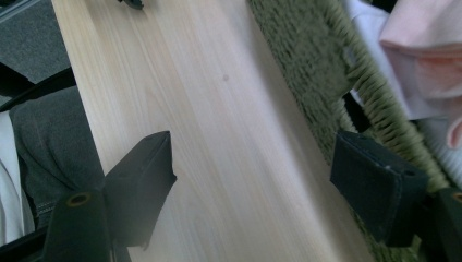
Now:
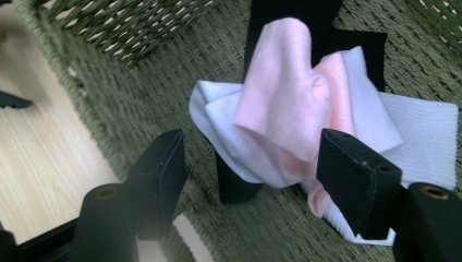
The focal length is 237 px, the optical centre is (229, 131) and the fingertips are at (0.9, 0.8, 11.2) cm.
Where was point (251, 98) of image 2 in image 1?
[406, 16]
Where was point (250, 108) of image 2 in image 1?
[404, 25]
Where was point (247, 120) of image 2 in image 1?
[399, 36]
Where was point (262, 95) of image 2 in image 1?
[422, 12]
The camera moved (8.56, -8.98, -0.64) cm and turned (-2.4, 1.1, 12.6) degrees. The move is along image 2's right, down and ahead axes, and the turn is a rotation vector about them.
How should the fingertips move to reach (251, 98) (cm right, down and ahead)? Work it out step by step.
Same point in image 1: (406, 16)
Lens distortion: small
With the camera's turn undone = (406, 16) rotated by (2.4, -1.1, -12.6) degrees = (373, -31)
Parallax in y = -31 - 98 = -129 px
Pixels from centre = -31 - 131 = -162 px
Depth = (focal length * move down - pixels from centre * move ahead) / parallax = (237 * (-8.98) - (-162) * (-0.64)) / (-129) = (-2128.26 - 103.68) / (-129) = -2231.94 / (-129) = 17.3 cm
Right of the camera = (x - centre x) * depth / focal length = (251 - 229) * 17.3 / 237 = 1.6 cm
Down from the camera = (y - centre y) * depth / focal length = (98 - 131) * 17.3 / 237 = -2.4 cm
Offset = (right, down, depth) - fingertips = (1.6, -2.4, 17.3) - (0.9, 0.8, 11.2) = (0.7, -3.2, 6.1) cm
Would closing now pinch that exact spot? no
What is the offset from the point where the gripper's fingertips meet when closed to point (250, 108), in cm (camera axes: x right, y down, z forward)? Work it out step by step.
Same point in image 1: (404, 25)
Lens distortion: small
With the camera's turn undone = (404, 25) rotated by (2.4, -1.1, -12.6) degrees = (373, -21)
Parallax in y = -21 - 108 = -129 px
Pixels from centre = -21 - 131 = -152 px
Depth = (focal length * move down - pixels from centre * move ahead) / parallax = (237 * (-8.98) - (-152) * (-0.64)) / (-129) = (-2128.26 - 97.28) / (-129) = -2225.54 / (-129) = 17.3 cm
Right of the camera = (x - centre x) * depth / focal length = (250 - 229) * 17.3 / 237 = 1.5 cm
Down from the camera = (y - centre y) * depth / focal length = (108 - 131) * 17.3 / 237 = -1.7 cm
Offset = (right, down, depth) - fingertips = (1.5, -1.7, 17.3) - (0.9, 0.8, 11.2) = (0.6, -2.5, 6.1) cm
Would closing now pinch that exact spot? no
